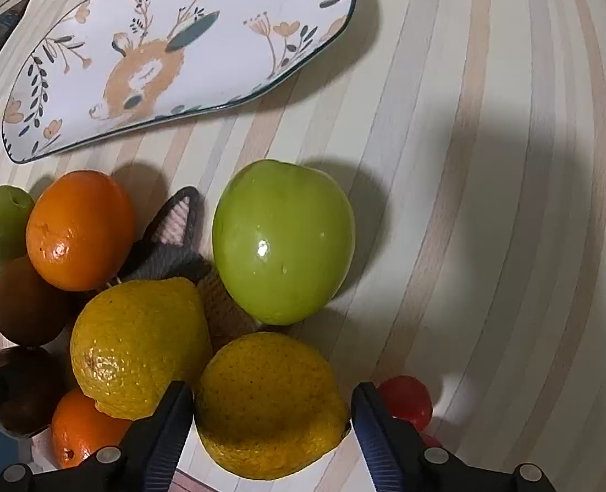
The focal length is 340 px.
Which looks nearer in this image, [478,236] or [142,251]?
[478,236]

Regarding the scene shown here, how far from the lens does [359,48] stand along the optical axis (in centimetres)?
16.2

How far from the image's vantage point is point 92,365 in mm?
101

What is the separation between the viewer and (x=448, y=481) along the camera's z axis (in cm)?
5.7

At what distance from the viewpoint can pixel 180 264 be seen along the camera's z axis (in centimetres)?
16.5

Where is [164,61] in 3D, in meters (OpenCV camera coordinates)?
(-0.081, -0.119, 0.177)

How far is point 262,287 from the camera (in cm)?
10.6

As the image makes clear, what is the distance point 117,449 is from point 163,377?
4.6 cm

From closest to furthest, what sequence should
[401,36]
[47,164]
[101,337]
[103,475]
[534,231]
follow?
[103,475], [101,337], [534,231], [401,36], [47,164]

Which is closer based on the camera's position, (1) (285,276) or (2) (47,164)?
(1) (285,276)

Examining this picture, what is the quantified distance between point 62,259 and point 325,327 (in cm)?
12.6

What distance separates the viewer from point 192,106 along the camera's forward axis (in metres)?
0.148

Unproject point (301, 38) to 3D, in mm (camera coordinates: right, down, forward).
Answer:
(2, -110, 155)

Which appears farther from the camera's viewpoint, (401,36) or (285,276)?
(401,36)

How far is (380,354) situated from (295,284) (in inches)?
2.43

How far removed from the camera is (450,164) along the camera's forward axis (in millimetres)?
146

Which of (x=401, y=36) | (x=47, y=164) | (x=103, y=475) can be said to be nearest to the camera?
(x=103, y=475)

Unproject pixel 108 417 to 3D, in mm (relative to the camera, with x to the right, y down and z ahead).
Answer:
(-91, 78, 126)

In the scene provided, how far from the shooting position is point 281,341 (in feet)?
0.378

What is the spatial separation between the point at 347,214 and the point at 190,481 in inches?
6.45

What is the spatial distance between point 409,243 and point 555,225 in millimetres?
78

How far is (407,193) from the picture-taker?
0.485 ft

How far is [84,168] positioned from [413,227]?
0.201 metres
